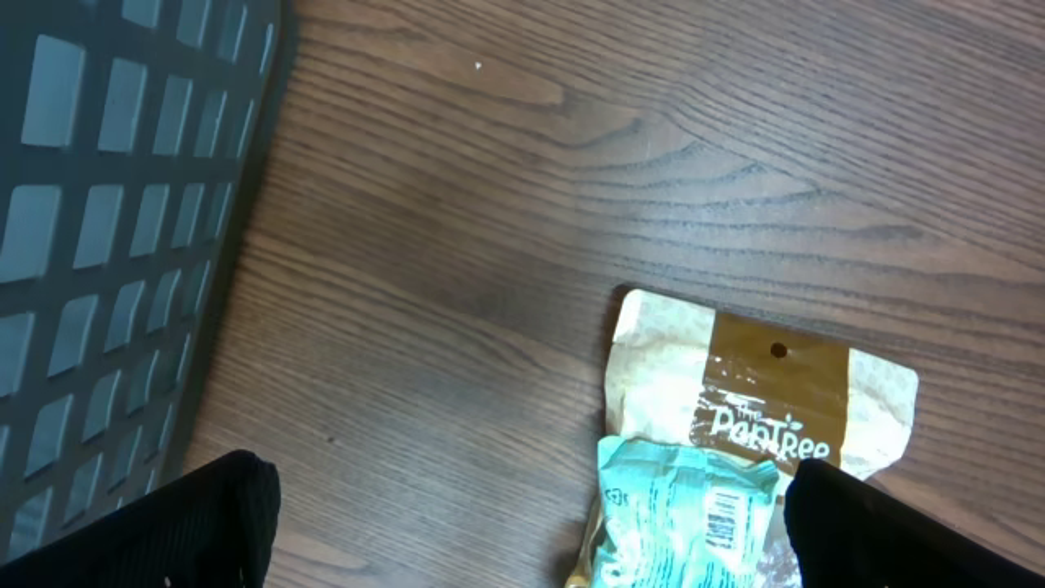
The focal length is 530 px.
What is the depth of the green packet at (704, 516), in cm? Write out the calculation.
Real size: about 7.3 cm
Endpoints: (603, 511), (769, 520)
Apparent size = sqrt((769 - 603)^2 + (520 - 511)^2) = 166 px
Distance = focal length * real size / apparent size = 530 * 7.3 / 166 = 23.3 cm
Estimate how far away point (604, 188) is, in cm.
26.3
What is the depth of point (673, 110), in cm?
25.4
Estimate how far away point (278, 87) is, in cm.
26.0
